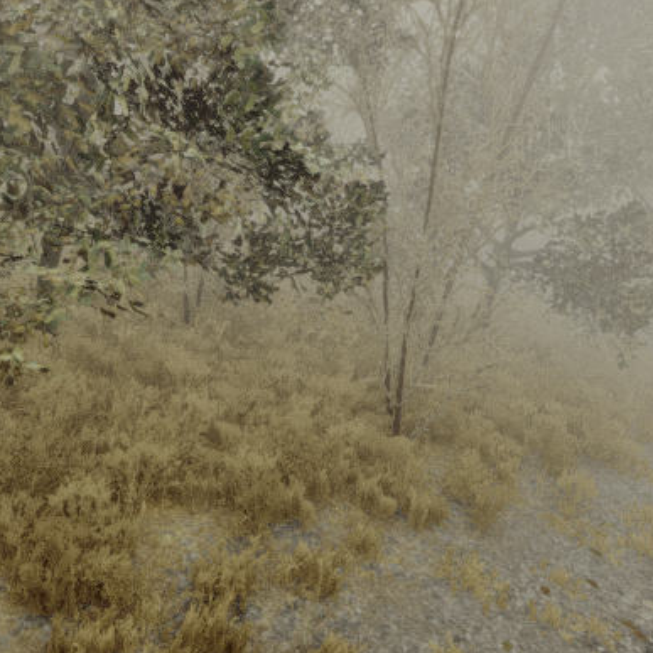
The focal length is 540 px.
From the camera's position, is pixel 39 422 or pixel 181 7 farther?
pixel 39 422

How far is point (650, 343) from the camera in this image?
3230cm

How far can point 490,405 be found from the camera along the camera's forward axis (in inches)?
429

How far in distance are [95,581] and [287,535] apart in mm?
1861

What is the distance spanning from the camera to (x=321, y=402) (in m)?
8.64

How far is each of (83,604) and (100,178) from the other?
424 cm

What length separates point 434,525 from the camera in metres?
6.23

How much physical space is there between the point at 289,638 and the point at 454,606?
1.67 m

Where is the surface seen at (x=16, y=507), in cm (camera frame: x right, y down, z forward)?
(-260, 151, 481)

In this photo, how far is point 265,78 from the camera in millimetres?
6246

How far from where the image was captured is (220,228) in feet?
33.3

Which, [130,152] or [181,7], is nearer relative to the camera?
[181,7]

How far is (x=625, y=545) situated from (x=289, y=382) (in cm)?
540

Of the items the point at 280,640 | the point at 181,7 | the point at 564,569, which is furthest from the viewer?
the point at 564,569

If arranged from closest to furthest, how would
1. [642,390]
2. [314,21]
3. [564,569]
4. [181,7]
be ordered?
[181,7], [564,569], [314,21], [642,390]

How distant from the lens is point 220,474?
5.97 meters

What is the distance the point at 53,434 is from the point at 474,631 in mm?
4257

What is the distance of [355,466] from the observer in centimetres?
679

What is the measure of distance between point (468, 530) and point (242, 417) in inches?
132

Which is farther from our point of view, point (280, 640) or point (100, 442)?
point (100, 442)

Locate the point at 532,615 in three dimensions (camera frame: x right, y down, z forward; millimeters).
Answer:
(1940, 2688, 5028)

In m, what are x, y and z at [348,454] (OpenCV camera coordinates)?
(0.31, 1.65, 7.05)

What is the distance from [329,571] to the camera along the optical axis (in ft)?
15.4
